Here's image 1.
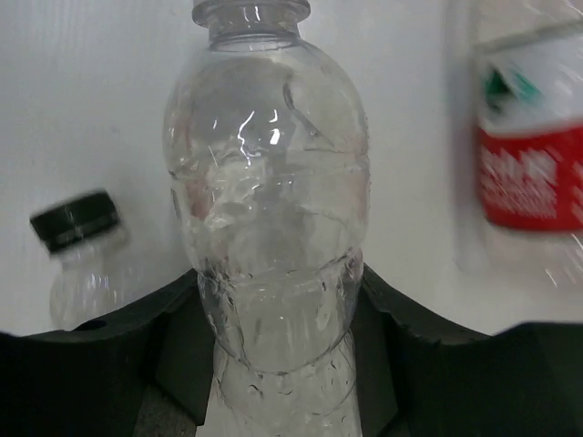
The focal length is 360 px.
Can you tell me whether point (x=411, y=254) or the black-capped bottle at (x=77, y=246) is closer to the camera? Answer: the black-capped bottle at (x=77, y=246)
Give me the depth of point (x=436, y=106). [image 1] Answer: 194 mm
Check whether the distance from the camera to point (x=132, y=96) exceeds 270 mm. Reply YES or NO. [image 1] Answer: NO
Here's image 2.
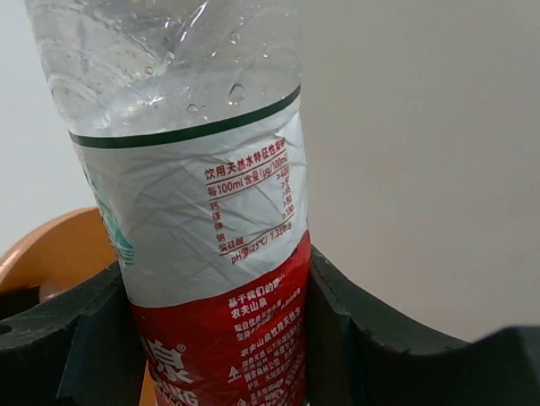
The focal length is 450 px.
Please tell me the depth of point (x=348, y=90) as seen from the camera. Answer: 561 mm
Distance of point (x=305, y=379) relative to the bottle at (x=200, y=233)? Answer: 56 mm
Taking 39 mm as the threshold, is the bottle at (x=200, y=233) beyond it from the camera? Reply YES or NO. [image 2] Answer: YES
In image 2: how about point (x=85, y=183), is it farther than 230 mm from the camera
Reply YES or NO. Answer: YES
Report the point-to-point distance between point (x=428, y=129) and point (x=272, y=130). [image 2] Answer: 416 mm
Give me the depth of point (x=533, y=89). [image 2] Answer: 417 mm
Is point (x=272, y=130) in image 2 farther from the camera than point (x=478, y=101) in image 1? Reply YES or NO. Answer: NO
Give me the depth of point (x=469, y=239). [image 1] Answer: 222 mm
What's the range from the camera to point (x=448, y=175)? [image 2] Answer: 441 mm
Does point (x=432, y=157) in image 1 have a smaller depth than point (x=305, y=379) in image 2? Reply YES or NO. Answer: NO
